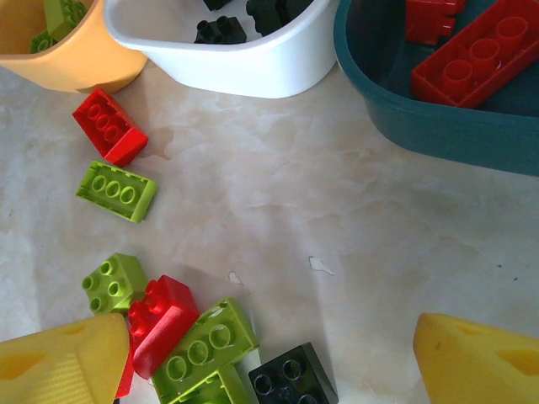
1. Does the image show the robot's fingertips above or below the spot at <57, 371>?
above
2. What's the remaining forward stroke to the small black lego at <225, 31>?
19.6 centimeters
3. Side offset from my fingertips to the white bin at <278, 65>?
right: 0.5 centimeters
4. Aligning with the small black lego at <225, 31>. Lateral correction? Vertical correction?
left: 3.1 centimeters and up: 8.2 centimeters
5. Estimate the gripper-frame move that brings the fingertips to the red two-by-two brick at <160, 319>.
left: 5.9 centimeters, down: 5.9 centimeters and forward: 6.4 centimeters
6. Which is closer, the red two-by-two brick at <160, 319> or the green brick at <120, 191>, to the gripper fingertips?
the red two-by-two brick
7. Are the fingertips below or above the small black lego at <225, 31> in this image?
below
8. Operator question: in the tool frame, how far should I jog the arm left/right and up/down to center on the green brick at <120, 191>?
left: 10.8 centimeters and down: 2.3 centimeters
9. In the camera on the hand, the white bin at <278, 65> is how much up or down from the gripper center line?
up: 6.3 centimeters
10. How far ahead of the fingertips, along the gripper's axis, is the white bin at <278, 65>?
12.9 centimeters
